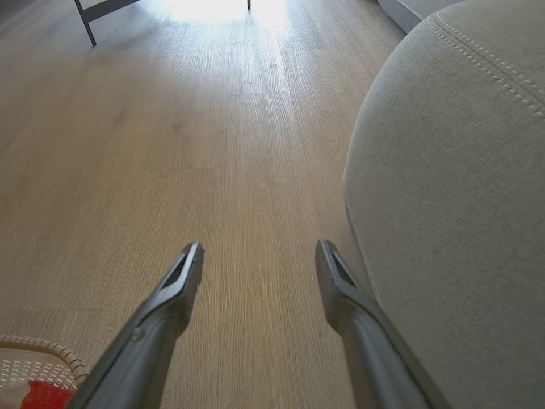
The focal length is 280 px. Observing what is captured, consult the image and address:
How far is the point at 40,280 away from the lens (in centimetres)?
43.1

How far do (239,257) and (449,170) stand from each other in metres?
0.337

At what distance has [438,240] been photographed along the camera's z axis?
0.659ft

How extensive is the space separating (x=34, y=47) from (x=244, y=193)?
1187mm

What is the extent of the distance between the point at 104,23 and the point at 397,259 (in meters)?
1.503

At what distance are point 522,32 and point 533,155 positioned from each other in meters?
0.097

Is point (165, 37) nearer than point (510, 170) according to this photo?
No

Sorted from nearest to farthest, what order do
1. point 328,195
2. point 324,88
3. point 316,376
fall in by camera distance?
1. point 316,376
2. point 328,195
3. point 324,88

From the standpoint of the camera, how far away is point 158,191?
21.83 inches

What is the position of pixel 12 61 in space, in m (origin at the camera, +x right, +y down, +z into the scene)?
(-0.980, -0.543, 0.963)

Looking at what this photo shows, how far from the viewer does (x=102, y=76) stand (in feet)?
2.822

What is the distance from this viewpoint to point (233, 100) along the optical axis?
762mm

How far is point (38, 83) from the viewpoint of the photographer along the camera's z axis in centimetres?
84.7

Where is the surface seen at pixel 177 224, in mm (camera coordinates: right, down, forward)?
(-173, 37, 503)

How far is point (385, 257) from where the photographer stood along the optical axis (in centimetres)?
27.6

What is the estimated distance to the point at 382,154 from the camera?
10.79 inches

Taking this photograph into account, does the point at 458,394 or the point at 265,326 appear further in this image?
the point at 265,326

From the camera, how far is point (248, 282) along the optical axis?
1.420 ft

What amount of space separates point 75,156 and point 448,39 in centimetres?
71.9

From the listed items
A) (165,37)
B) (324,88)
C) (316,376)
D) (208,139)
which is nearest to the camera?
(316,376)

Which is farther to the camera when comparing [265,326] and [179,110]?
[179,110]

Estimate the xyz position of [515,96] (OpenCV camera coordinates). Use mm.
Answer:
(138, -62, 162)

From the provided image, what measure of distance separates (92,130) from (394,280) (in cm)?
75.5
